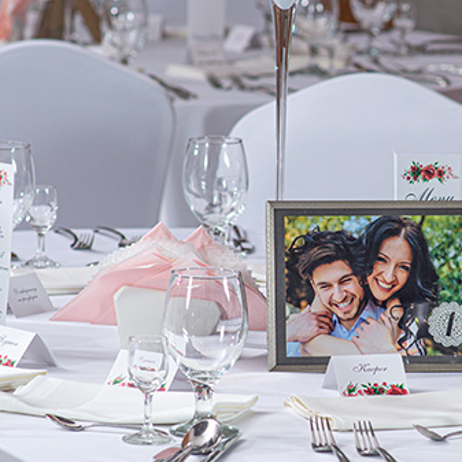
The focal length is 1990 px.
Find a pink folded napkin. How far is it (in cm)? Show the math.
Pixel: (158, 273)
Edge pixels: (51, 317), (246, 265)
Apparent span = sqrt((246 - 51)^2 + (317 - 265)^2) = 202 px
Physical span: about 25.8 cm
Depth = focal length * physical span / apparent span = 1990 * 25.8 / 202 = 254.2 cm
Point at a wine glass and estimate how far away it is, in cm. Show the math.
Pixel: (204, 331)
Edge pixels: (203, 418), (206, 268)
Apparent span = sqrt((206 - 203)^2 + (418 - 268)^2) = 150 px
Physical span: about 16.2 cm
Depth = focal length * physical span / apparent span = 1990 * 16.2 / 150 = 214.9 cm
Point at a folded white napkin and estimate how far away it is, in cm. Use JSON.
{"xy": [110, 403], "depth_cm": 224.6}
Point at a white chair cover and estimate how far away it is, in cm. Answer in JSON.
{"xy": [354, 140], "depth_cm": 356.3}
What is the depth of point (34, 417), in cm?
222.0
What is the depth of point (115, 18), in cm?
479.5
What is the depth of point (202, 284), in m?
2.15
